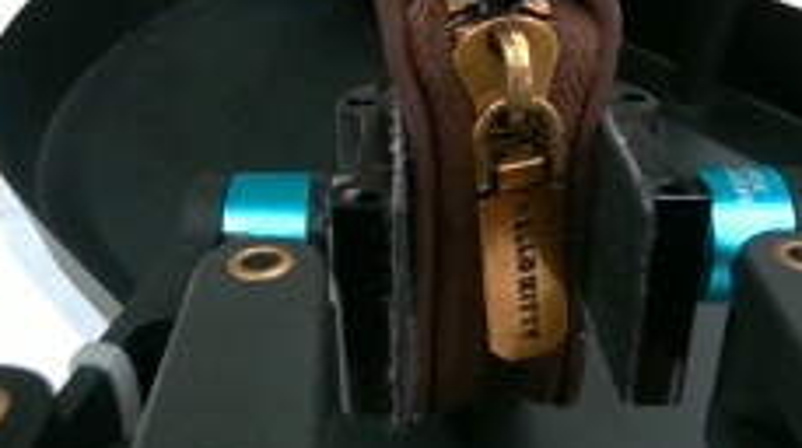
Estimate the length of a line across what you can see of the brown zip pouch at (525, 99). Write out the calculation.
Actual size ≈ 2.7 cm
Edges: (400, 106), (606, 96)
Apparent size = √((606 − 400)² + (106 − 96)²) = 206 px
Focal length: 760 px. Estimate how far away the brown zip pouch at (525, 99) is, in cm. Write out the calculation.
Depth = focal length × actual size / apparent size = 760 × 2.7 / 206 = 10.0 cm
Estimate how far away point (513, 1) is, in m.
0.094
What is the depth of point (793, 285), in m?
0.069
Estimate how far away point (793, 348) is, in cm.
6.3
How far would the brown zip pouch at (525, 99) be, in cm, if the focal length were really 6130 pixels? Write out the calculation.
Depth = focal length × actual size / apparent size = 6130 × 2.7 / 206 = 80.3 cm
